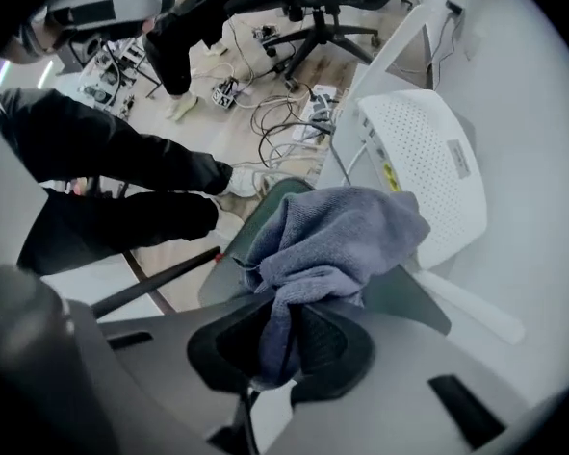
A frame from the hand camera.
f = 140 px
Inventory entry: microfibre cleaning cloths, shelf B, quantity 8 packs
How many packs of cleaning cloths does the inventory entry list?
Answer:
8 packs
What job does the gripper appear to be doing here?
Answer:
The gripper seems to be picking up or moving a cloth.
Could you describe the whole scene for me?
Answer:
A dark gripper holds a blue-grey cloth above a grey-green surface, with a white router-like device with antennas beside it. People in dark trousers and light shoes are nearby. Tangled cables and the wheeled base of an office chair are on the wood-look floor behind.
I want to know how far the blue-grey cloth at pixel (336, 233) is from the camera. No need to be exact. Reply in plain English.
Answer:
The range from the camera to the blue-grey cloth at pixel (336, 233) is 10 centimeters.
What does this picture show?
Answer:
It shows a gripper holding a blue-grey cloth next to a white router-like device, with people's legs and tangled cables in the background.
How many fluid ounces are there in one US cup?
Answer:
There are 8 US fluid ounces in one US cup.
